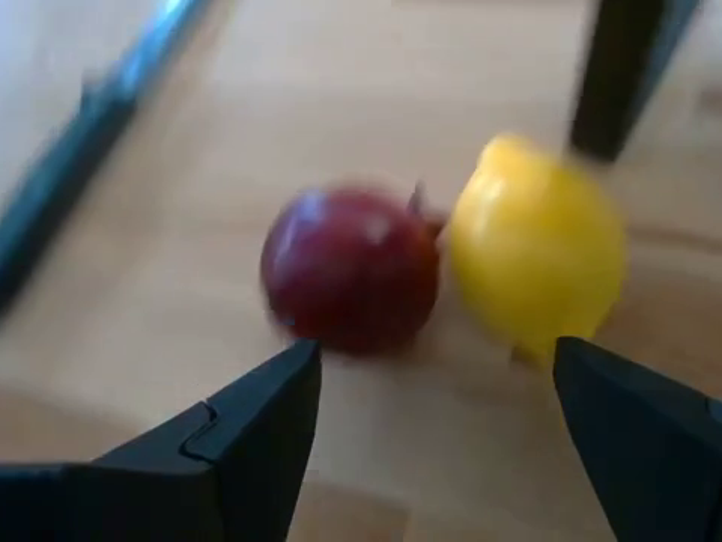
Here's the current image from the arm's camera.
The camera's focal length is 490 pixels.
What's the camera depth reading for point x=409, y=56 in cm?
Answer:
18.8
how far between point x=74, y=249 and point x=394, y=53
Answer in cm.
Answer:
14.5
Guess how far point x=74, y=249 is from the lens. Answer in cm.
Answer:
19.4
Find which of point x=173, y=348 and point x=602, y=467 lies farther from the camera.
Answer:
point x=173, y=348
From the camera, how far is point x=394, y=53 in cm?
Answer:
19.0
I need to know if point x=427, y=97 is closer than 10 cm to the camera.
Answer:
no
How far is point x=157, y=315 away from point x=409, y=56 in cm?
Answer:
13.4
